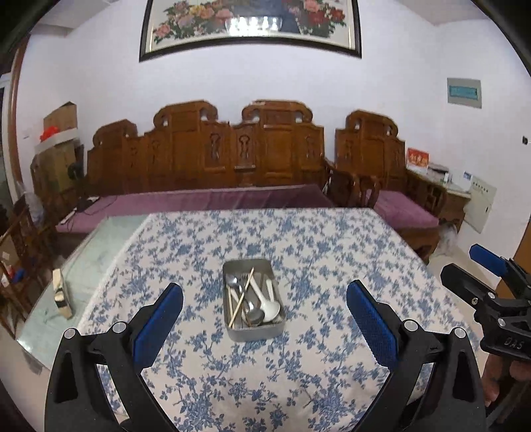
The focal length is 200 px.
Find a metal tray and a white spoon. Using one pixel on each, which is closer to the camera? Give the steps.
Metal tray: at (242, 333), depth ≈ 35.2 cm
White spoon: at (271, 308), depth ≈ 42.2 cm
Comparison: 35.2 < 42.2
Closer: metal tray
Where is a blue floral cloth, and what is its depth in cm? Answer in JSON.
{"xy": [316, 377], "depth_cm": 29.6}
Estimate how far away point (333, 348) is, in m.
0.35
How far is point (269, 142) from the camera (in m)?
1.40
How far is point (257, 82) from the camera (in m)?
1.24
